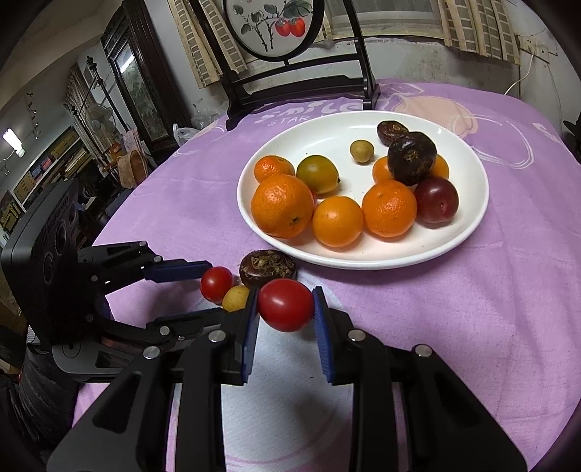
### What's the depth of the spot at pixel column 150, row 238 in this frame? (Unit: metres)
Approx. 0.279 metres.

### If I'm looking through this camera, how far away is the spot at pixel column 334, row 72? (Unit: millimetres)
Approx. 817 millimetres.

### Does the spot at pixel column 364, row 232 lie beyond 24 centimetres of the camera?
No.

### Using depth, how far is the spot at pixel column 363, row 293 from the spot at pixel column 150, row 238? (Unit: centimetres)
Approx. 28.5 centimetres.

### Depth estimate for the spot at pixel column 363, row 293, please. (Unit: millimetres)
Approx. 145 millimetres.

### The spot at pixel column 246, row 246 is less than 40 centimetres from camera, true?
Yes.

